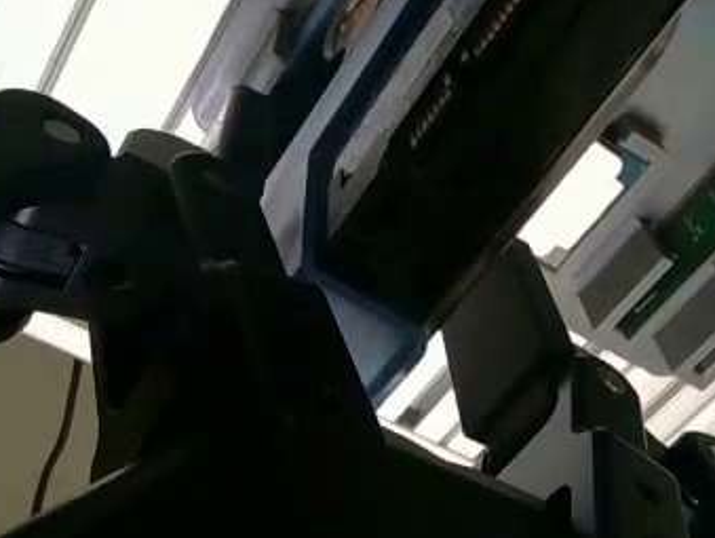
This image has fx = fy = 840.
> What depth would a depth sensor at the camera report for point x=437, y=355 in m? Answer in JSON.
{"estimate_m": 0.323}
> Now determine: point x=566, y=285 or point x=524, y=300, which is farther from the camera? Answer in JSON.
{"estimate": "point x=566, y=285"}
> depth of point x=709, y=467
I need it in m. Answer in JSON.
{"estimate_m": 0.111}
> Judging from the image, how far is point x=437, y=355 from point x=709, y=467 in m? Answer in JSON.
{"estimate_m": 0.213}
